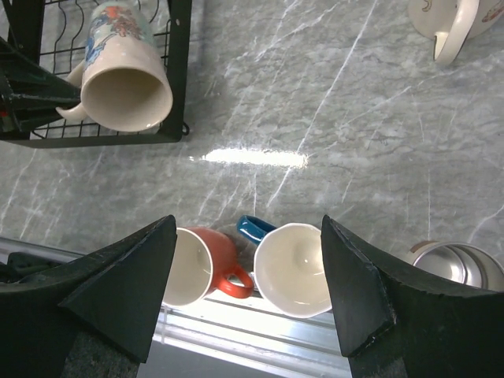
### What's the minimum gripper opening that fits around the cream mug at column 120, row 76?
about 9.0 centimetres

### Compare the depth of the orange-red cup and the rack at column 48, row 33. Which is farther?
the rack

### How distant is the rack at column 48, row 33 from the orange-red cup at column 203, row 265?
about 48.7 centimetres

